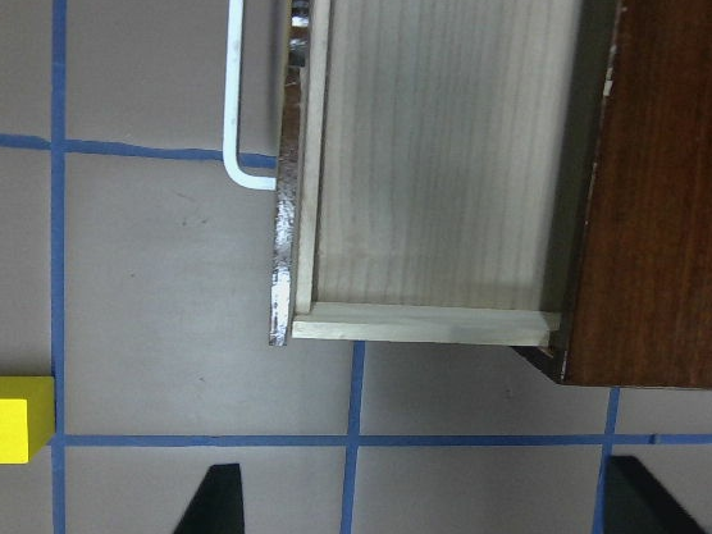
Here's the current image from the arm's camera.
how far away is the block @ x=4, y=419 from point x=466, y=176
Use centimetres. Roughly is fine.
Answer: I'd say 37 cm.
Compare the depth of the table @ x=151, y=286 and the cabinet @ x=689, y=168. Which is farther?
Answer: Farther: the table
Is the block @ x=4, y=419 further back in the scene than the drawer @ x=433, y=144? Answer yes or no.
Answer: Yes
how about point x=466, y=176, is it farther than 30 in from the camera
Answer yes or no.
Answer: No
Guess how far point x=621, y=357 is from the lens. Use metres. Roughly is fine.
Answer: Estimated at 0.31 m.
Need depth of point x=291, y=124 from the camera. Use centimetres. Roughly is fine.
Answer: Around 29 cm.
